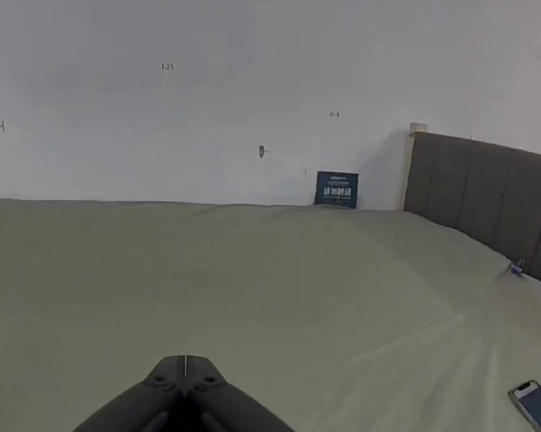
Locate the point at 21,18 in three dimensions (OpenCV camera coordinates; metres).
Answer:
(-0.827, -0.720, 0.775)

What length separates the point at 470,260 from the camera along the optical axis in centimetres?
71.8

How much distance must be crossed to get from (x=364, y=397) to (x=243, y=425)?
0.342 m

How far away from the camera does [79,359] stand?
32.1 cm

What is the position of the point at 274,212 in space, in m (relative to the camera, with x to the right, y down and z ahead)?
(0.014, -0.012, 1.038)

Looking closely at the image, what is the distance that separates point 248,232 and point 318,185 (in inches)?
19.14

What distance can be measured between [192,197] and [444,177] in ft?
2.829

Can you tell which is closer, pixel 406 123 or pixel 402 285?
pixel 402 285

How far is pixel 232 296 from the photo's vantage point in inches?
20.63

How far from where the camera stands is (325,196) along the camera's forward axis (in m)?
1.243

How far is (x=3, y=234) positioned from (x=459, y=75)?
5.789ft

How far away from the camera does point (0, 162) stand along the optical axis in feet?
2.948

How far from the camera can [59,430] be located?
0.222 metres

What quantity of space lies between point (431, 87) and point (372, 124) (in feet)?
1.131

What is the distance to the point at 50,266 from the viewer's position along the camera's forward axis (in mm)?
513

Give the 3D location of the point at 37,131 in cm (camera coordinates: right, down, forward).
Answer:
(-79.7, -30.5, 91.2)

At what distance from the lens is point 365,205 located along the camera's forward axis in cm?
129.8

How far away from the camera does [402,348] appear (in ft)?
1.421

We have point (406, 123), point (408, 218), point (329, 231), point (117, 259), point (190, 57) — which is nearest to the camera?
point (117, 259)

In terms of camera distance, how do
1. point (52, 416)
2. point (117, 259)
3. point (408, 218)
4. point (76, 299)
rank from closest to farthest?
point (52, 416), point (76, 299), point (117, 259), point (408, 218)

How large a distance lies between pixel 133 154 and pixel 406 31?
116.6 cm

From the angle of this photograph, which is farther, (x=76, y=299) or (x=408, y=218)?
(x=408, y=218)
